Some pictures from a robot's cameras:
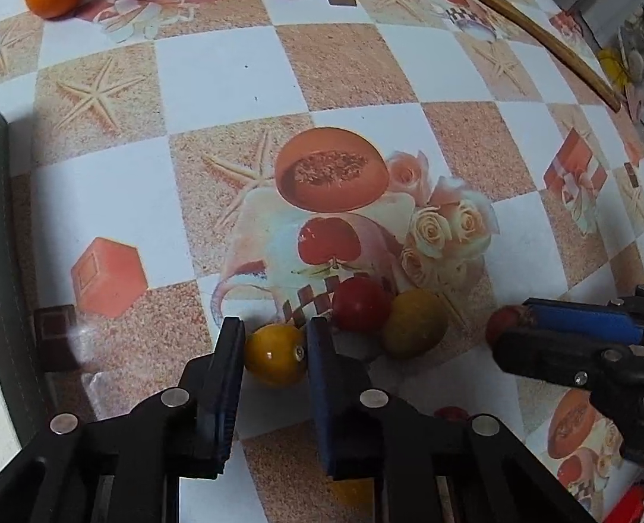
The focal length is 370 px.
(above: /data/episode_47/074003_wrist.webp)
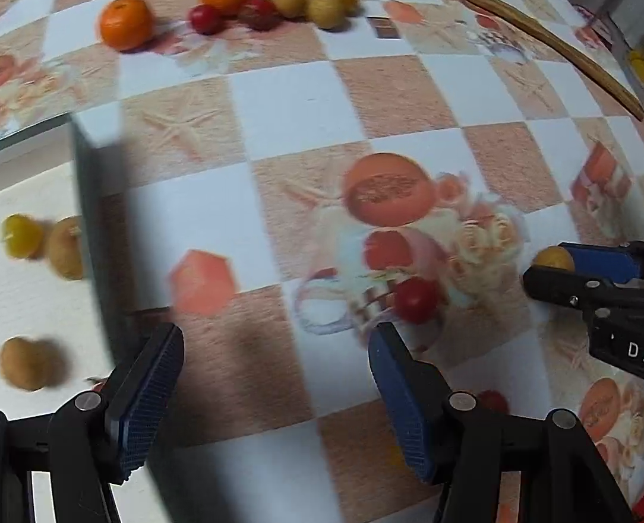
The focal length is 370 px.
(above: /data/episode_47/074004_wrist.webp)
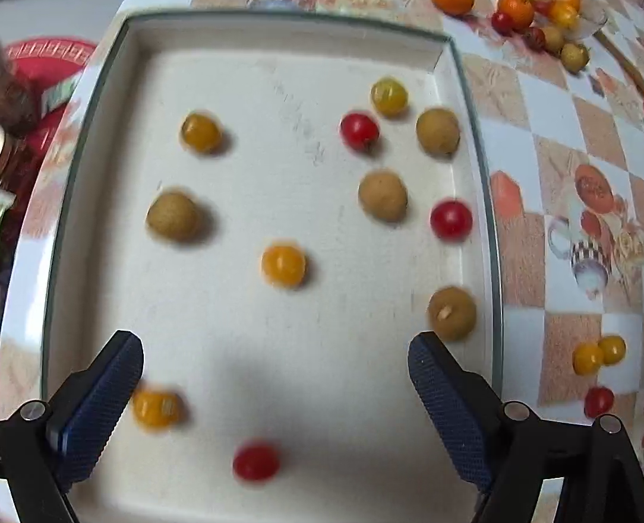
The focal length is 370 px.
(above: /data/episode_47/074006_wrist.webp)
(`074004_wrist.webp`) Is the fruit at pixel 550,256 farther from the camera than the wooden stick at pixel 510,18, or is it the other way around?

the wooden stick

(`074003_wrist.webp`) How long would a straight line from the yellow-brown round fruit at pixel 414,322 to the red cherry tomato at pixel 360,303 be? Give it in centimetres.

about 2.2 centimeters

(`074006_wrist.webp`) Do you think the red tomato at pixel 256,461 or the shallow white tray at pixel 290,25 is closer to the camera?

the red tomato

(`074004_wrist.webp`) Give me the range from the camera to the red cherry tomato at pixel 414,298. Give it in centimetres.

about 15.5 centimeters

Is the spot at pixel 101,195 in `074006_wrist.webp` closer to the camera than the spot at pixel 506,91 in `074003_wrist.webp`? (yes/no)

yes

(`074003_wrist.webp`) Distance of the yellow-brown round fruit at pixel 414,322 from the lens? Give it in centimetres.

about 13.1 centimeters

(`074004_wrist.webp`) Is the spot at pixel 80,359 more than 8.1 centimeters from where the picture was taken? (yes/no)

yes

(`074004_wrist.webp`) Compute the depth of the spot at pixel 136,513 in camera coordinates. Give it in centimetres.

about 12.1 centimeters

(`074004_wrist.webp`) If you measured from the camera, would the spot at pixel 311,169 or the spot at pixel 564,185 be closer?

the spot at pixel 311,169

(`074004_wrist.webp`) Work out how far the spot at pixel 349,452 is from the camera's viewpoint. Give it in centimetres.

about 15.0 centimeters

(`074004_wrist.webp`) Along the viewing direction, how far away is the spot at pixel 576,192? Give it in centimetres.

about 21.4 centimeters

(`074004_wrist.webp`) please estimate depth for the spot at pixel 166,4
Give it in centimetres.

about 20.0 centimeters

